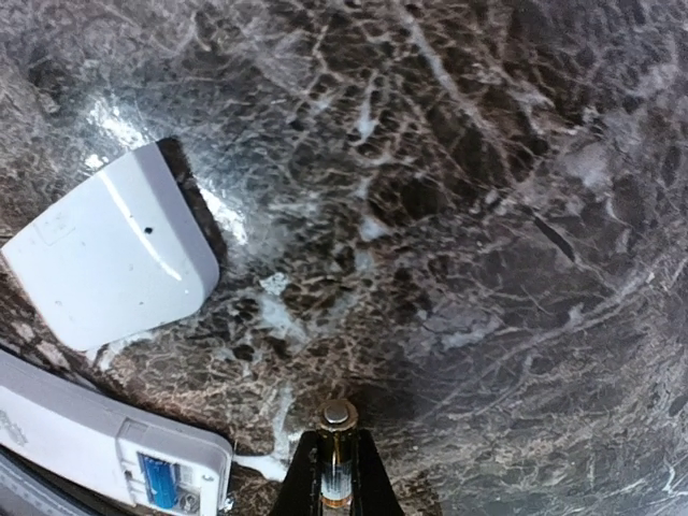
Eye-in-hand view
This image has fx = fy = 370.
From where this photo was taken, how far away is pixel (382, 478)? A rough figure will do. 3 in.
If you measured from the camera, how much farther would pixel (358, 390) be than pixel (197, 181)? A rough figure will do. 1 in.
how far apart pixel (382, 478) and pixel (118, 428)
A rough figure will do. 3 in.
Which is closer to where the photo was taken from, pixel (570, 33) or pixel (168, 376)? Pixel (570, 33).
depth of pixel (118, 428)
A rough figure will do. 4 in.
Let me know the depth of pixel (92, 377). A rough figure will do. 4 in.
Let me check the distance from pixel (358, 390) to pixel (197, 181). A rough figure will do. 3 in.
